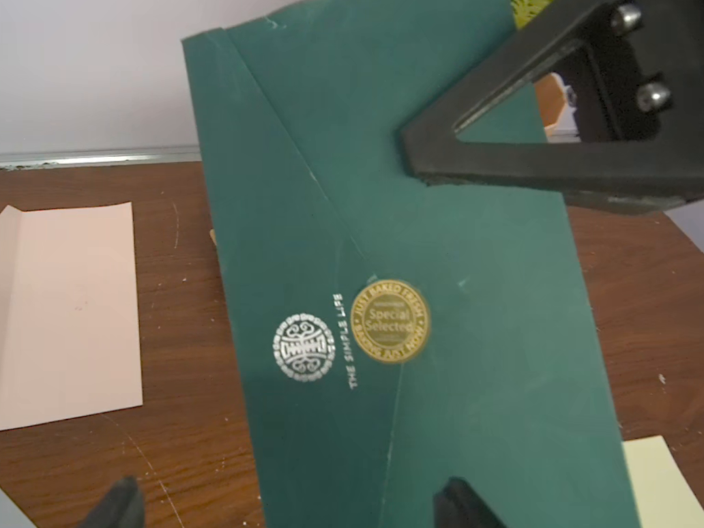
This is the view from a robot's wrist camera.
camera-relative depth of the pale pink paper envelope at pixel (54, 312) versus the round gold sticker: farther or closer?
farther
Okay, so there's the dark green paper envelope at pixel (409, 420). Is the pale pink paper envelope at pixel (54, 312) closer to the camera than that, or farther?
farther
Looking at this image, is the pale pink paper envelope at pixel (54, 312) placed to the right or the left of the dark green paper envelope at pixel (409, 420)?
left
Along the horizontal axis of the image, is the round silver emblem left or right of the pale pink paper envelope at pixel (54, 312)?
right
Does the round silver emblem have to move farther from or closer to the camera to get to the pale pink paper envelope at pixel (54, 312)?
farther
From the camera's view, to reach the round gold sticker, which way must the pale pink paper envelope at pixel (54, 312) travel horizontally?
right
